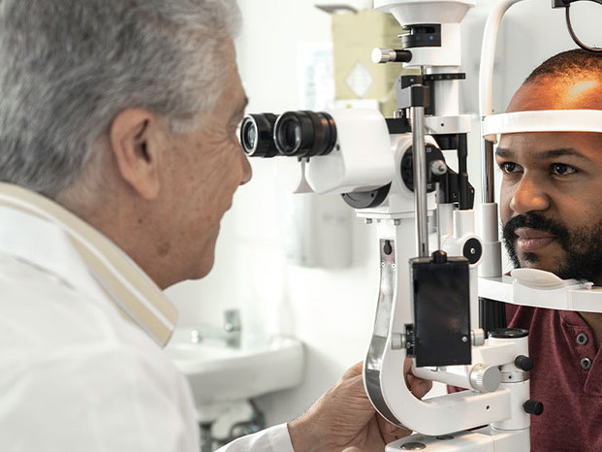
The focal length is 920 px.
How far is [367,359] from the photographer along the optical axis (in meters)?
1.08

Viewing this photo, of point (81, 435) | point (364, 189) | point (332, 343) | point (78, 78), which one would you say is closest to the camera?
point (81, 435)

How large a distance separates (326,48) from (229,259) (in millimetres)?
996

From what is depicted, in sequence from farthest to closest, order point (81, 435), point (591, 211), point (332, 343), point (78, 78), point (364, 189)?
point (332, 343) → point (591, 211) → point (364, 189) → point (78, 78) → point (81, 435)

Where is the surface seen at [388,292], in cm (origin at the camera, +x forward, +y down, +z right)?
(106, 8, 10)

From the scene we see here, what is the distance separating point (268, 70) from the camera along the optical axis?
3.20 metres

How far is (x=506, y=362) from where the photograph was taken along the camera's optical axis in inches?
42.9

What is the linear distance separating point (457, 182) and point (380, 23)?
151cm

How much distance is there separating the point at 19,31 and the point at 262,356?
2.33 m

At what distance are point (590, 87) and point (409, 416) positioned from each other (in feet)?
1.76

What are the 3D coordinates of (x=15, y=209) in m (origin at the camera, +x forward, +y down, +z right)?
(0.79, -0.01, -0.25)

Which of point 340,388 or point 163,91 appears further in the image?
point 340,388

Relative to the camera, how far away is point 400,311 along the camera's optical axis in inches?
40.7

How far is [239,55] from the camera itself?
3274mm

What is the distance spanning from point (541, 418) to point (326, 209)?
1.61m

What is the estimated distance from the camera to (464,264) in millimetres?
970

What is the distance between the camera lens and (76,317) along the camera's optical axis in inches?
27.1

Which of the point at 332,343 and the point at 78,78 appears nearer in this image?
the point at 78,78

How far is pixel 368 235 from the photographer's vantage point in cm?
282

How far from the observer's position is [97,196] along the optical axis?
830 millimetres

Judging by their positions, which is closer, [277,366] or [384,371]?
[384,371]

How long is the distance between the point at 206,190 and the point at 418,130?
0.23 m

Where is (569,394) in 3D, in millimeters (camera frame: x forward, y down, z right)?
(1318, 244, 389)
